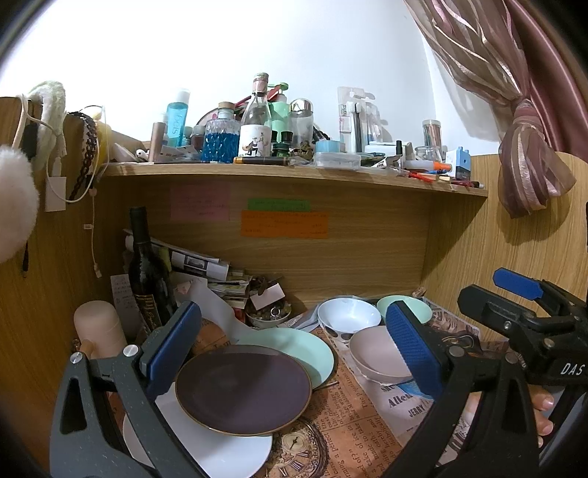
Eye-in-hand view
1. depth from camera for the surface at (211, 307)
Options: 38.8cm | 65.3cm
38.8cm
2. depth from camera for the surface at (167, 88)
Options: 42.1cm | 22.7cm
42.1cm
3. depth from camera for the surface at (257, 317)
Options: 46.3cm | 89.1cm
46.3cm
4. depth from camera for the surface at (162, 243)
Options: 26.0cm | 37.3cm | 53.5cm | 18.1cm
37.3cm
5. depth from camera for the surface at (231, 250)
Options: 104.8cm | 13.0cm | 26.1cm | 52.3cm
52.3cm
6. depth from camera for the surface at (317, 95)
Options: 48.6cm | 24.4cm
48.6cm
